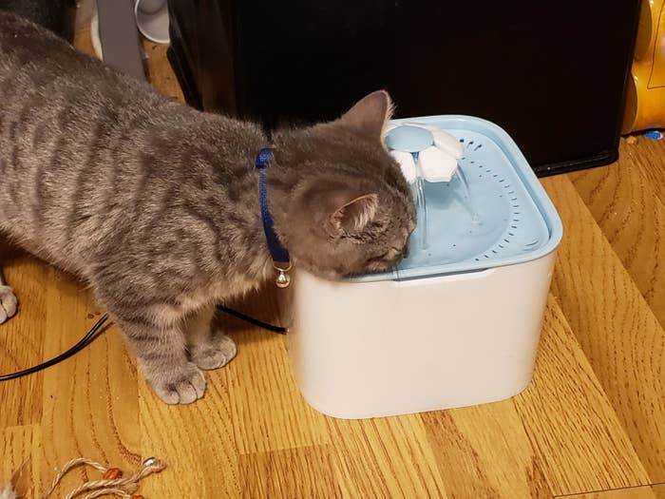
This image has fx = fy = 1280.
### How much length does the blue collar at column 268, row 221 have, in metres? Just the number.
0.093

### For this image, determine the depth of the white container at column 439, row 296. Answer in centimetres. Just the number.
88.0

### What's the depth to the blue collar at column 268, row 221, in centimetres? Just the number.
86.2

